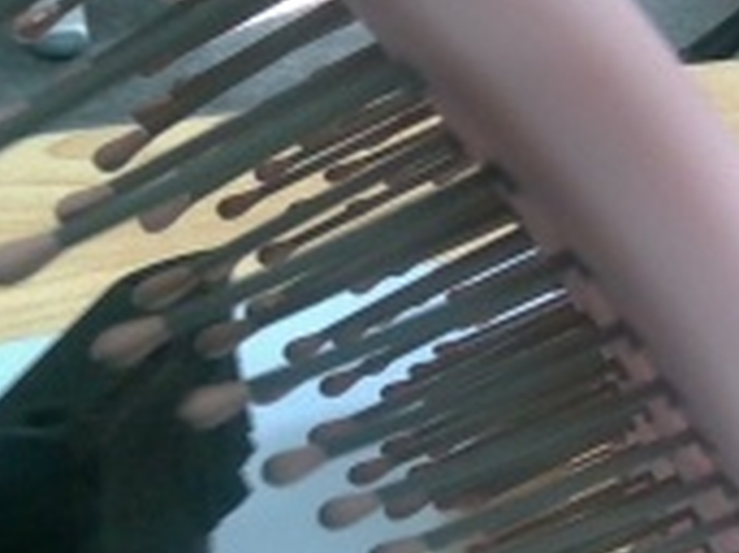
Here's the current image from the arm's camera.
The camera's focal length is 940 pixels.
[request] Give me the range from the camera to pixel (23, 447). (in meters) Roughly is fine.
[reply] 0.07 meters.
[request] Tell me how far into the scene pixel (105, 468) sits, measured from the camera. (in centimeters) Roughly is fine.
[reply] 7 centimeters.
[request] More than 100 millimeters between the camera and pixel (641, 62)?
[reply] No.
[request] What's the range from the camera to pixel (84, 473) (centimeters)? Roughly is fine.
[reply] 7 centimeters.
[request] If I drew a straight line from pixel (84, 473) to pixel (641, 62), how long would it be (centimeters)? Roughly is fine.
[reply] 5 centimeters.
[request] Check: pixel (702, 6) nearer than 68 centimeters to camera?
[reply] No.
